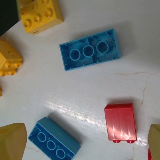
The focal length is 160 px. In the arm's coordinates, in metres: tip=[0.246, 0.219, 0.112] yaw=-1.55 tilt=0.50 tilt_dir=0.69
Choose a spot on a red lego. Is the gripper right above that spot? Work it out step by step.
Red lego: pixel (119, 123)
Going straight down, the gripper lands at: (113, 97)
Offset right in the picture ≈ 0.009 m
Offset up in the picture ≈ -0.025 m
Picture right, in the arm's axes = (cos(yaw), sin(yaw)) = (cos(-1.55), sin(-1.55)) = (0.021, -1.000)
Picture up, in the arm's axes = (-sin(yaw), cos(yaw)) = (1.000, 0.021)
Move = offset right · picture right + offset up · picture up = 0.009 · (0.021, -1.000) + (-0.025) · (1.000, 0.021) = (-0.025, -0.010) m
New position = tip + move = (0.246, 0.219) + (-0.025, -0.010) = (0.221, 0.209) m
Distance to move = √((-0.025)² + (-0.010)²) = 0.027 m
Lined up (within 0.02 m)? 0.027 ≥ 0.02, so no
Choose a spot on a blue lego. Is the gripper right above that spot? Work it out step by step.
Blue lego: pixel (54, 142)
Going straight down, the gripper lands at: (113, 97)
Offset right in the picture ≈ -0.070 m
Offset up in the picture ≈ -0.060 m
Picture right, in the arm's axes = (cos(yaw), sin(yaw)) = (cos(-1.55), sin(-1.55)) = (0.021, -1.000)
Picture up, in the arm's axes = (-sin(yaw), cos(yaw)) = (1.000, 0.021)
Move = offset right · picture right + offset up · picture up = -0.070 · (0.021, -1.000) + (-0.060) · (1.000, 0.021) = (-0.061, 0.069) m
New position = tip + move = (0.246, 0.219) + (-0.061, 0.069) = (0.185, 0.288) m
Distance to move = √((-0.061)² + 0.069²) = 0.092 m
Lined up (within 0.02 m)? 0.092 ≥ 0.02, so no
